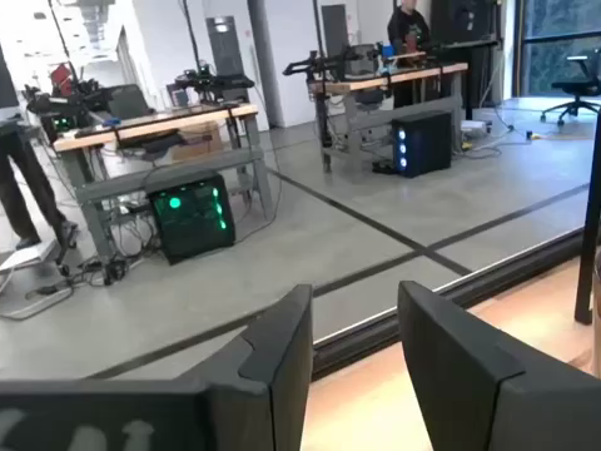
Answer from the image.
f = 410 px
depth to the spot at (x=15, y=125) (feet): 7.7
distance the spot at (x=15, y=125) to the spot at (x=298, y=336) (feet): 9.3
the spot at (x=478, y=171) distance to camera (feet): 10.9
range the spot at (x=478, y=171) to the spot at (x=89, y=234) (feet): 9.9
